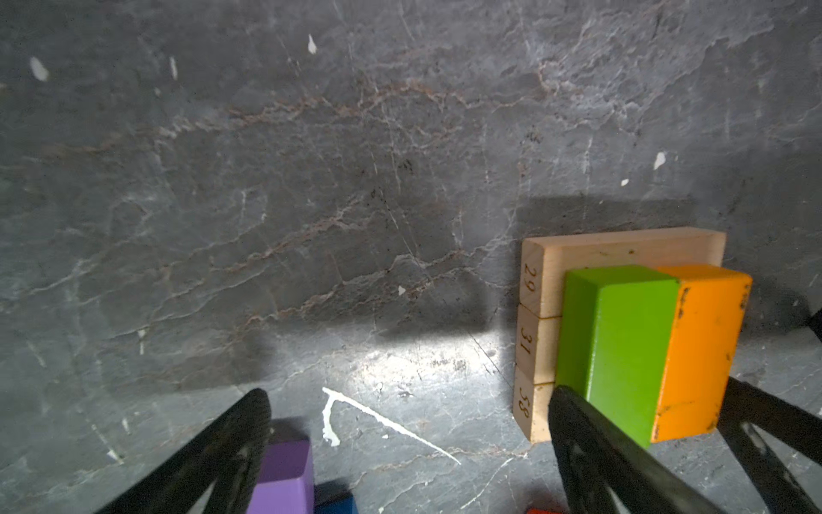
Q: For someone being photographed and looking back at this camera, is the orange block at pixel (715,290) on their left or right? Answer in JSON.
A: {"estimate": "left"}
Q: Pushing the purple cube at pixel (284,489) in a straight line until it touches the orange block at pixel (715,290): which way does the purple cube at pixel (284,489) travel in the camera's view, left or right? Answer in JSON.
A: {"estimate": "right"}
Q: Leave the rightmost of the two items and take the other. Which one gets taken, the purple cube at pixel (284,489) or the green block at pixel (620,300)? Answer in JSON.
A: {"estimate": "the purple cube"}
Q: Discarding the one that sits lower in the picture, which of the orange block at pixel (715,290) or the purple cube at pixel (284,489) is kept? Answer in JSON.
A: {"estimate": "the orange block"}
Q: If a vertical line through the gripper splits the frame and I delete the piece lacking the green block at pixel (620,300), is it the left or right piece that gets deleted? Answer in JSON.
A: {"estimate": "left"}
